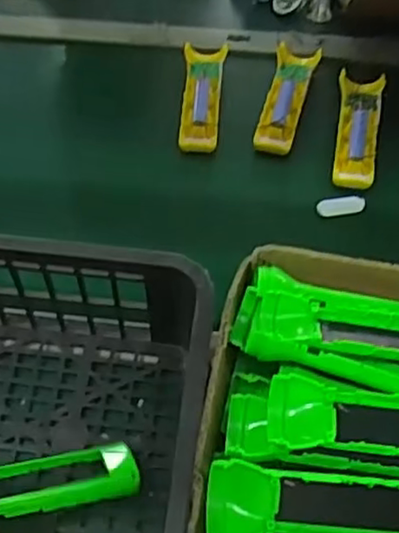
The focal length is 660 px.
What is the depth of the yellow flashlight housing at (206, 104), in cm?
79.8
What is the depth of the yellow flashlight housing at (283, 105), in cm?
79.1
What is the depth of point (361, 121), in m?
0.743
